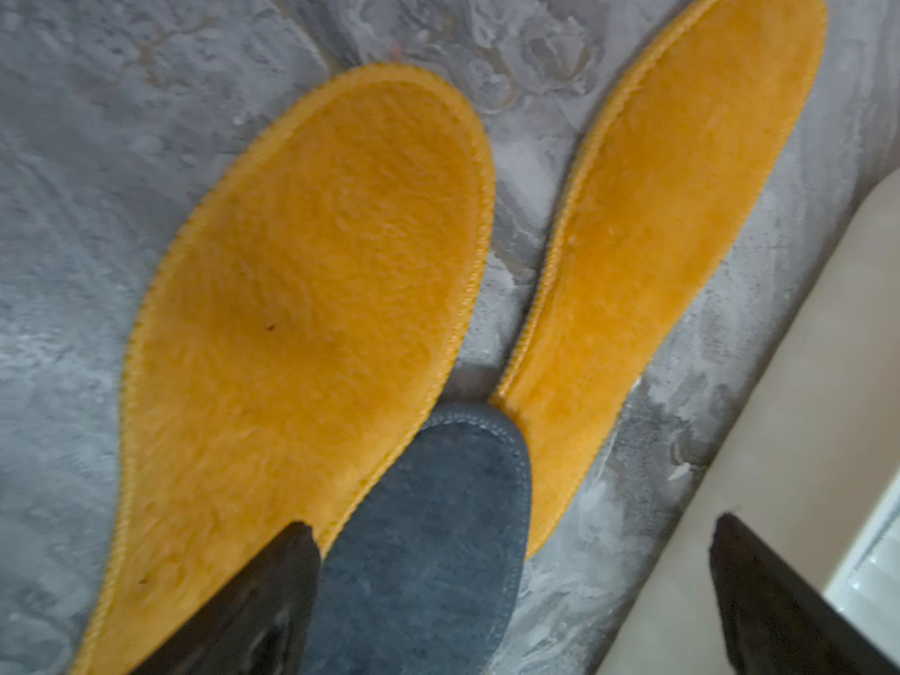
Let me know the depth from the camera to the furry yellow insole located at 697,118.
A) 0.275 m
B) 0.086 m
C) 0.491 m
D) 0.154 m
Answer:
D
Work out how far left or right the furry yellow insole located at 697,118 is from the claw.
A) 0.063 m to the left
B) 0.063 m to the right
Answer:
B
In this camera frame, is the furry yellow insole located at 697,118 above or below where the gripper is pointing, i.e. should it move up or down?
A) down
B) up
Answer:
B
